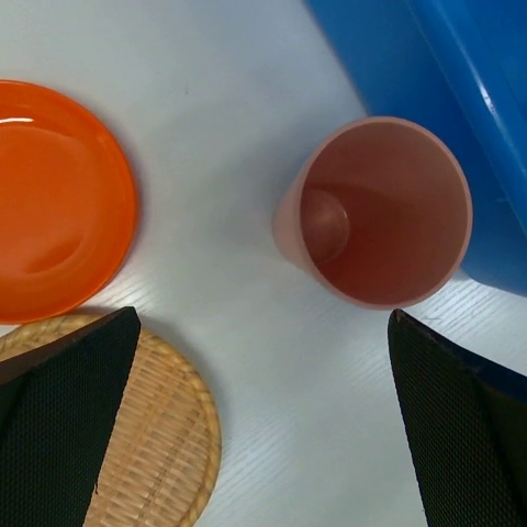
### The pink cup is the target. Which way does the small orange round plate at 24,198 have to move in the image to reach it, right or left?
Right.

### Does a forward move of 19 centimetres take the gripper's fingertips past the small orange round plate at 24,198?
Yes.

